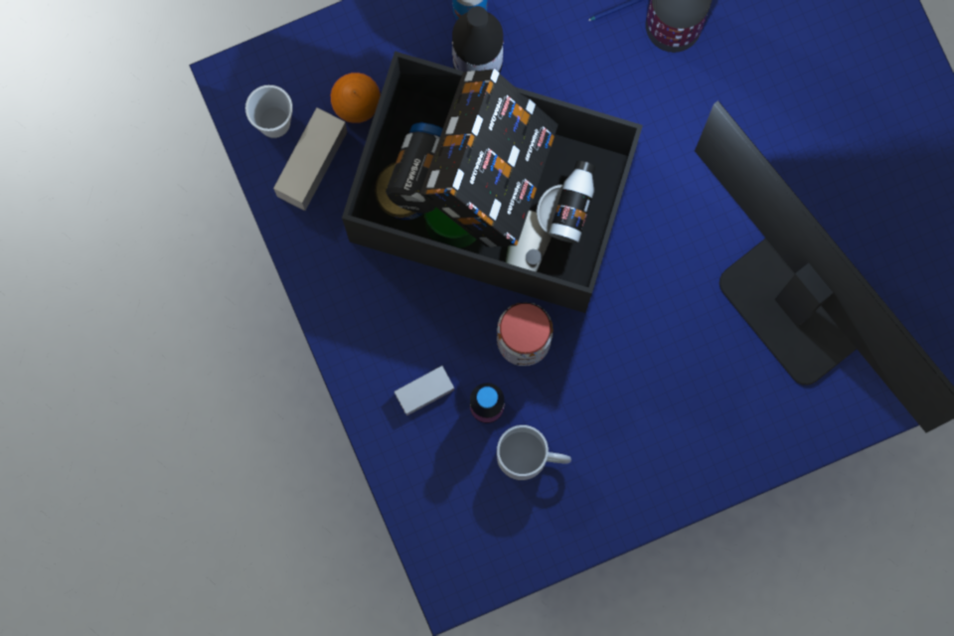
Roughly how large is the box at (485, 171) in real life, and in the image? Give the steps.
Physical size ≈ 22.1 cm
Edges: (465, 228), (515, 87)
Apparent size = √((515 − 465)² + (228 − 87)²) = 150 px
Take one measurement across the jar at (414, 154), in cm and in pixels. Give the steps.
Physical size ≈ 12.7 cm
Edges: (409, 210), (417, 124)
Apparent size = √((417 − 409)² + (210 − 124)²) = 86 px
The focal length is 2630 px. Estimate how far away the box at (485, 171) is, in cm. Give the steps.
Depth = focal length × physical size ÷ apparent size = 2630 × 22.1 ÷ 150 = 387.5 cm
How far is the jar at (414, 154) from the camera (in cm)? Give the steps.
Depth = focal length × physical size ÷ apparent size = 2630 × 12.7 ÷ 86 = 388.4 cm
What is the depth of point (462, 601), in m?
3.982
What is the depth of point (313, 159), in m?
3.997
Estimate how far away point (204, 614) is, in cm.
469.3
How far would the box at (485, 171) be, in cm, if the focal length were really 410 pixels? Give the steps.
Depth = focal length × physical size ÷ apparent size = 410 × 22.1 ÷ 150 = 60.4 cm
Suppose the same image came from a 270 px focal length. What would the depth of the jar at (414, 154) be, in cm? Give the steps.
Depth = focal length × physical size ÷ apparent size = 270 × 12.7 ÷ 86 = 39.9 cm
